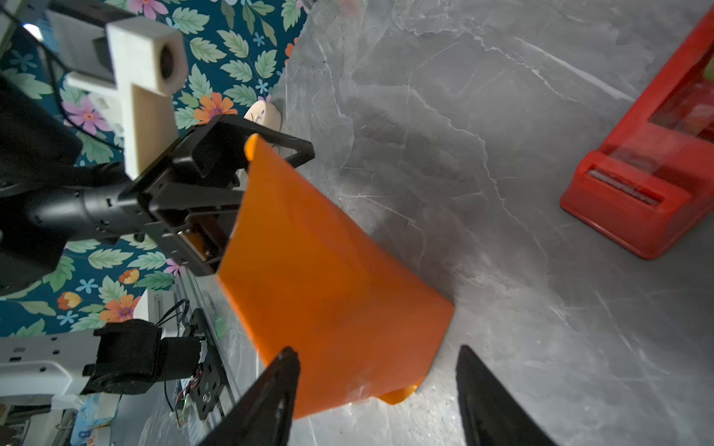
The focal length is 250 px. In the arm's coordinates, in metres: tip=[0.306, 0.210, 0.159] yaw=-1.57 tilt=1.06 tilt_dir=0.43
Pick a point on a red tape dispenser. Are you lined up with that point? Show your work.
Red tape dispenser: at (656, 185)
Spot straight below the gripper: (479, 354)
Offset right in the picture ≈ 0.114 m
Offset up in the picture ≈ 0.070 m
Picture right, in the arm's axes = (cos(yaw), sin(yaw)) = (cos(-1.57), sin(-1.57)) = (0.001, -1.000)
Picture up, in the arm's axes = (-sin(yaw), cos(yaw)) = (1.000, 0.001)
Move = offset right × picture right + offset up × picture up = 0.114 × (0.001, -1.000) + 0.070 × (1.000, 0.001) = (0.070, -0.114) m
New position = tip + move = (0.306, 0.210) + (0.070, -0.114) = (0.376, 0.096) m
Distance to move = √(0.070² + (-0.114)²) = 0.134 m
Lined up (within 0.02 m)? 0.134 ≥ 0.02, so no
